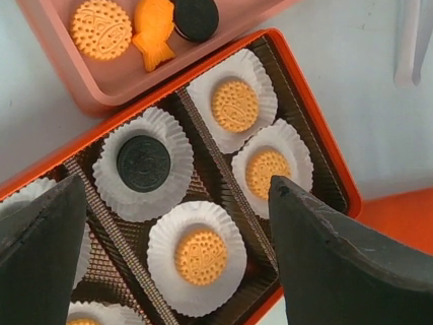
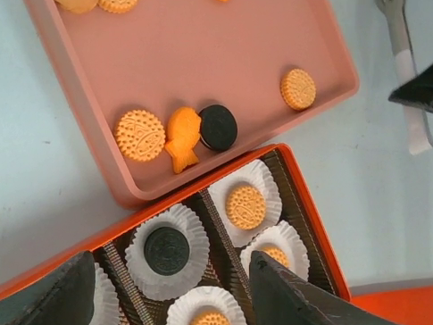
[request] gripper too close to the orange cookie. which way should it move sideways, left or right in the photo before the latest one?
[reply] right
